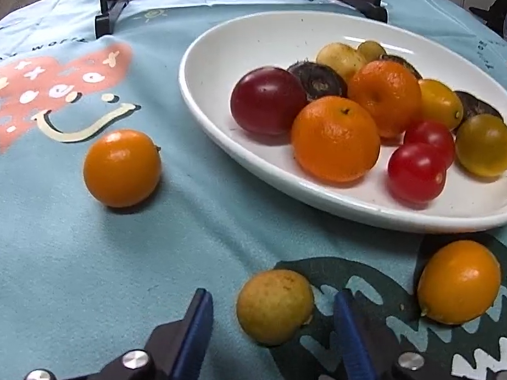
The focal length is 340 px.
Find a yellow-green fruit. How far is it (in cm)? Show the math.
Location: (276, 301)
Edges: (246, 333), (303, 276)
Span in the image = sqrt((303 - 246)^2 + (333 - 276)^2) = 81 px
Actual span: about 2.9 cm
Distance = focal length * actual span / span in the image = 340 * 2.9 / 81 = 12.2 cm
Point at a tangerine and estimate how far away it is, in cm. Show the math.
Location: (334, 135)
Edges: (320, 98), (348, 182)
Span in the image = sqrt((348 - 320)^2 + (182 - 98)^2) = 89 px
Actual span: about 4.2 cm
Distance = focal length * actual span / span in the image = 340 * 4.2 / 89 = 16.0 cm
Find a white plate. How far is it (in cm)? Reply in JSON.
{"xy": [282, 38], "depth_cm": 27.2}
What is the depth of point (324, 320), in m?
0.128
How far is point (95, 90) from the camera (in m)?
0.218
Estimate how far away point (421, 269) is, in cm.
14.8
